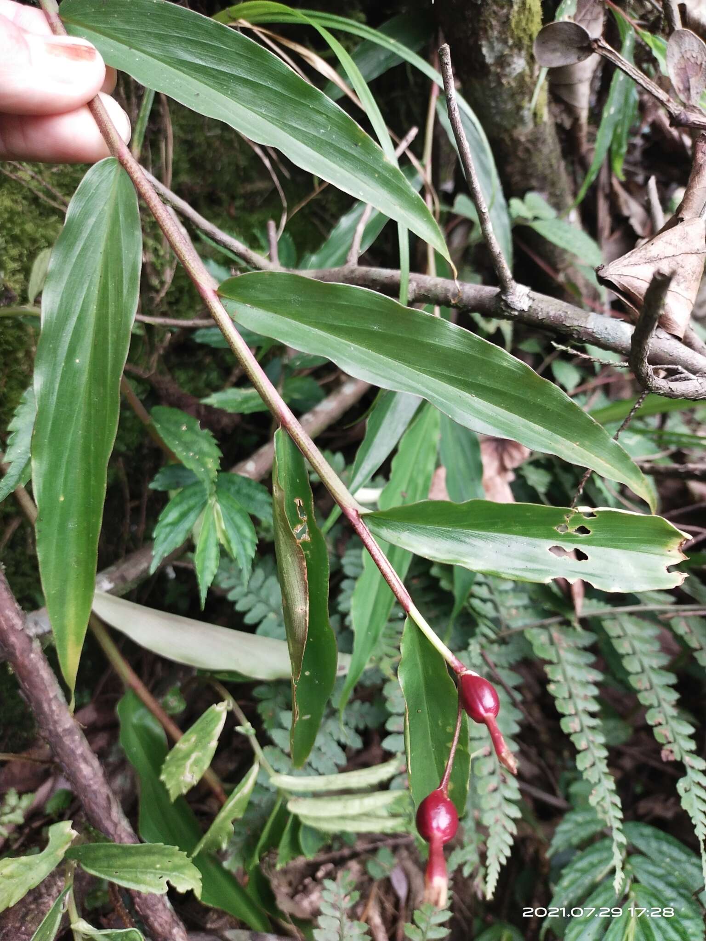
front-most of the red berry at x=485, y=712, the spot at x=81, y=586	red berry at x=485, y=712
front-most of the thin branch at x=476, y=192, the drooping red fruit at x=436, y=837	drooping red fruit
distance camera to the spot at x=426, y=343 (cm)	22.2
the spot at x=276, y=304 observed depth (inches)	9.1
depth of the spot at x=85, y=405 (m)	0.226
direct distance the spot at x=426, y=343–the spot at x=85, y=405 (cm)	11.8
